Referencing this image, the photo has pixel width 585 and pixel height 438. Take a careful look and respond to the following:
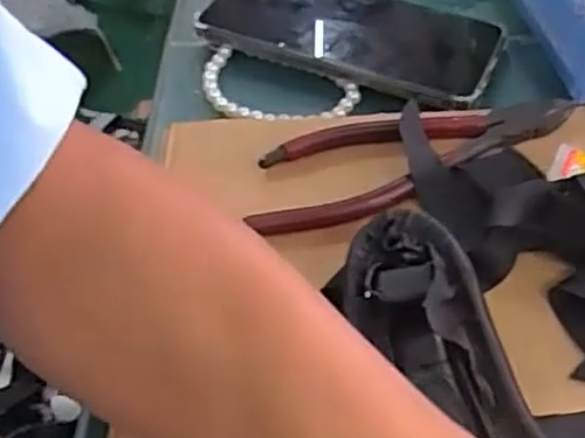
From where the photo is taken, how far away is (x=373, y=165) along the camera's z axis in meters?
0.362

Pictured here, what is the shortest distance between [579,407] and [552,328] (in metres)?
0.034

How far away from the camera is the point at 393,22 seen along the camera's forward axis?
42.0cm

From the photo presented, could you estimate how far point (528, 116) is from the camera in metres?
0.358

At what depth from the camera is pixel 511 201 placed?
301mm

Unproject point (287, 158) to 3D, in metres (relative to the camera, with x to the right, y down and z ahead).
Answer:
(-0.002, -0.029, 0.361)

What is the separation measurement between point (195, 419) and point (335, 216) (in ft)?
0.449

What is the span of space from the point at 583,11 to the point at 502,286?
0.162 m

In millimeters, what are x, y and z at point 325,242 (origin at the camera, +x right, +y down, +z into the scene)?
(16, 10, 335)

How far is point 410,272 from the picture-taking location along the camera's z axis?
275mm

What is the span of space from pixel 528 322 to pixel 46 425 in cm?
89.2

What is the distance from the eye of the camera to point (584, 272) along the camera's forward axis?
0.301m

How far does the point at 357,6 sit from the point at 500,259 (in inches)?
7.71

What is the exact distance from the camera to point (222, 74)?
432 millimetres

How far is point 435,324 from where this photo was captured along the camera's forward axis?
261 mm

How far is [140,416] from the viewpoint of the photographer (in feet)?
0.751

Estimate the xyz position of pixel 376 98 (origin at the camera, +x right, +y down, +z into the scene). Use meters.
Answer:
(0.045, -0.064, 0.394)
